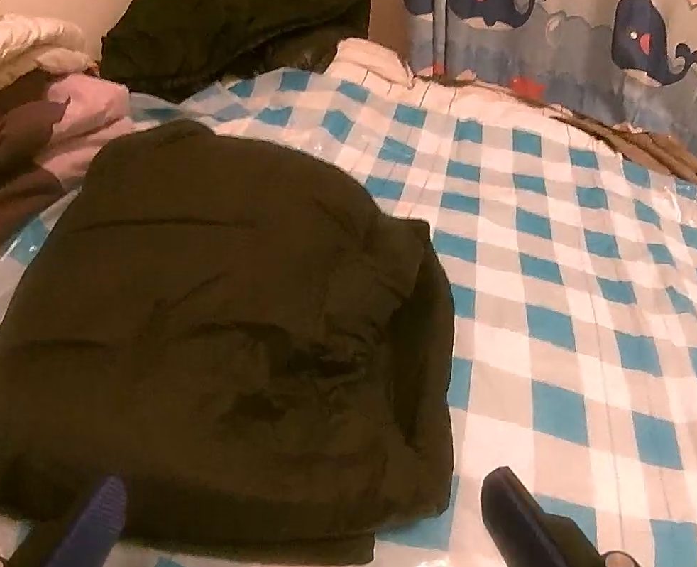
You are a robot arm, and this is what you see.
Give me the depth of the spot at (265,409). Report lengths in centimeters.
14.1 cm
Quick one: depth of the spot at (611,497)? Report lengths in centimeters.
20.1 cm
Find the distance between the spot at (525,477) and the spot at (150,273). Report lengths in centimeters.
21.4 cm
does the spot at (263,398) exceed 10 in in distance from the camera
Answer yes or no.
No
